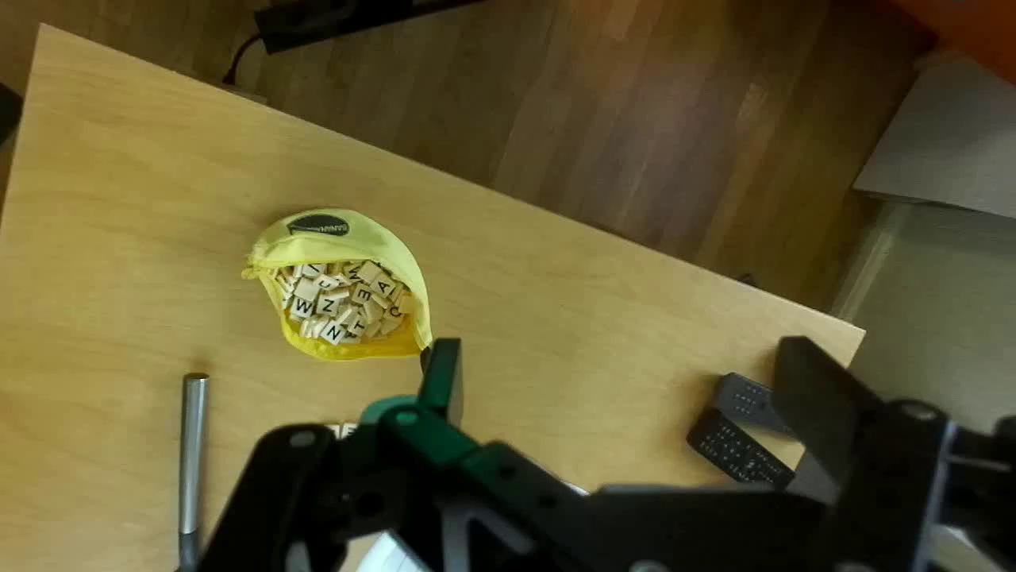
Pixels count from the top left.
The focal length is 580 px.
* **the pouch camera range:** 19.9 inches
* **the pouch real width:** 5.7 inches
* **Euclidean distance the table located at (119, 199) to the pouch located at (341, 248):** 7.6 inches
* **the table z distance from camera:** 19.7 inches
